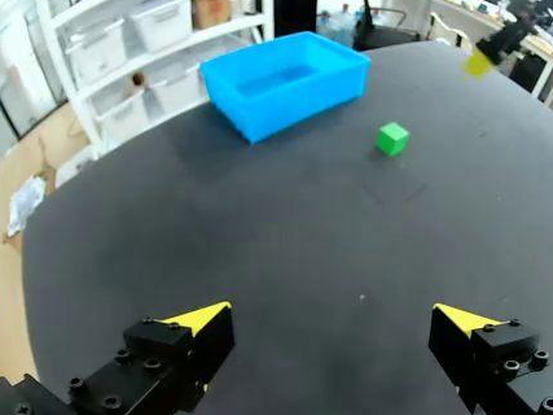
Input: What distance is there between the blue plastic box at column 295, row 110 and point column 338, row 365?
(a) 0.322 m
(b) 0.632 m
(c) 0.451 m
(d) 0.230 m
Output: a
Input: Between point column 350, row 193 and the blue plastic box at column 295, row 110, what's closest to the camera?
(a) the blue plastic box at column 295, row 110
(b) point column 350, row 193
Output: b
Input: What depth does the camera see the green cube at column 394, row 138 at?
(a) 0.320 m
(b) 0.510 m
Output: a
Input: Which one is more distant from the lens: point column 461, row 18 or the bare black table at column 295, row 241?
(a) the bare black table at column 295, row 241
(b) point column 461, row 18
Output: b
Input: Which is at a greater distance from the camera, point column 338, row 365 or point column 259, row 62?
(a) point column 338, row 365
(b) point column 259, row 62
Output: b
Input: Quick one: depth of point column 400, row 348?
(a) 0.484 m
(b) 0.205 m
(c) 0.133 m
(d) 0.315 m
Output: b
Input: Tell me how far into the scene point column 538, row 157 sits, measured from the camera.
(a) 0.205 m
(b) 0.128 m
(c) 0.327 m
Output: c
